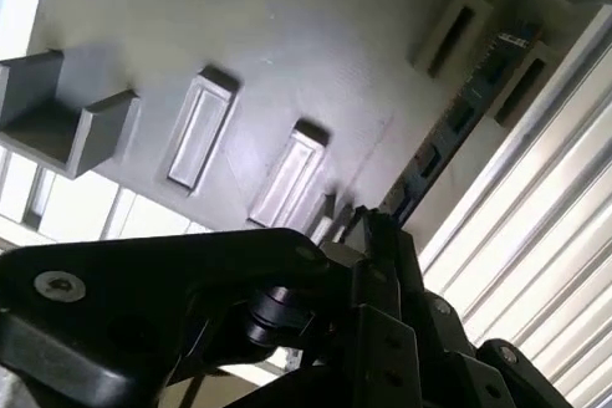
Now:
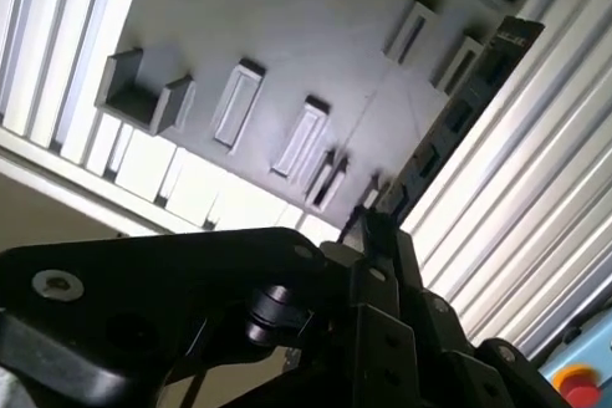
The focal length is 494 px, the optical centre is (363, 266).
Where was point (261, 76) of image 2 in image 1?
[232, 92]
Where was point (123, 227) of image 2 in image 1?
hidden
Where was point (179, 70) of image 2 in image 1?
[117, 82]
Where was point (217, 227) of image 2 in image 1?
hidden
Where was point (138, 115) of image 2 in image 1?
[50, 147]
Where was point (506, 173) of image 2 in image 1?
[567, 224]
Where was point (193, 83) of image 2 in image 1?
[137, 101]
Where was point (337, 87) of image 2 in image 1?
[340, 108]
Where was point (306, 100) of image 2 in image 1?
[296, 126]
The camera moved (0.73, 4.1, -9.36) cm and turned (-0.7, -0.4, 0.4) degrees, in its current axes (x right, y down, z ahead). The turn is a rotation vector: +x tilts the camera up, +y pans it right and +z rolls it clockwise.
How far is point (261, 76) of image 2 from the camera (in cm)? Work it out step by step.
Match in image 1: (232, 92)
Lens distortion: small
Corrected for the turn = (232, 92) rotated by (0.7, 0.4, -0.4) degrees = (234, 86)
Parallax in x = 234 - 261 = -27 px
Pixels from centre = 234 - 363 = -129 px
Depth = (focal length * move right - pixels from centre * move ahead) / parallax = (494 * 0.73 - (-129) * (-9.36)) / (-27) = (360.62 - 1207.44) / (-27) = -846.82 / (-27) = 31.4 cm
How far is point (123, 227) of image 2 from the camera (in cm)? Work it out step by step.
Match in image 1: hidden, so can't triangulate
Estimated depth ~ 37.8 cm
